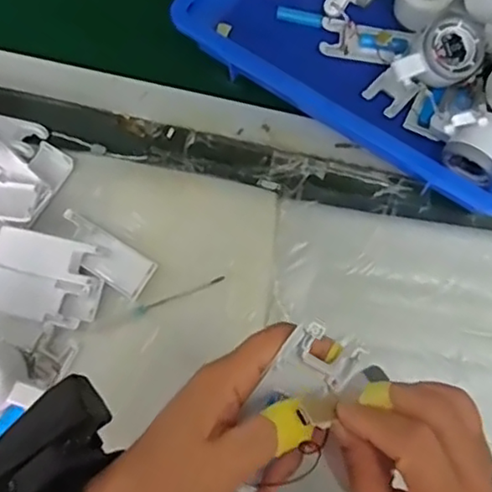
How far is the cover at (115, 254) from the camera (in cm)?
58.0
